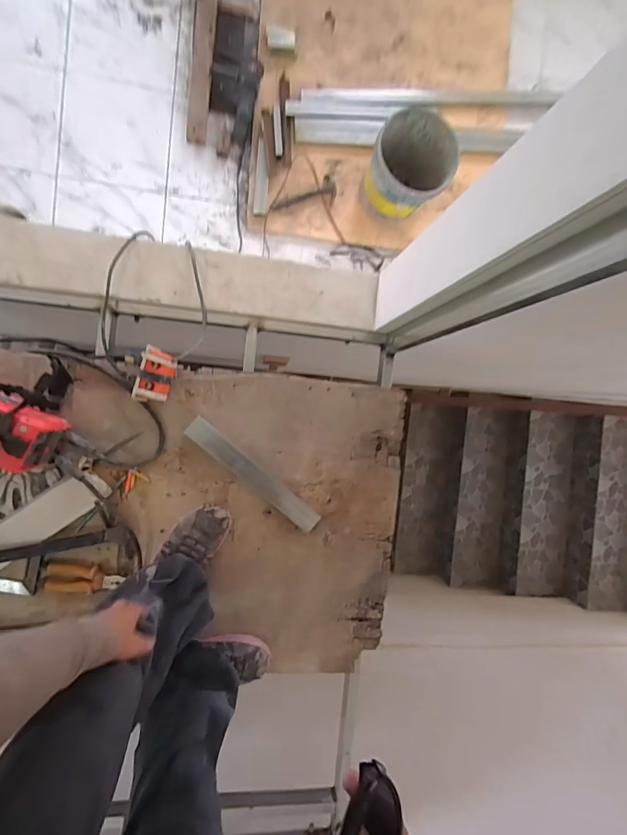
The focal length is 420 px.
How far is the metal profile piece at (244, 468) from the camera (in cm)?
96.4
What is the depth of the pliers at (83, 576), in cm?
89.9
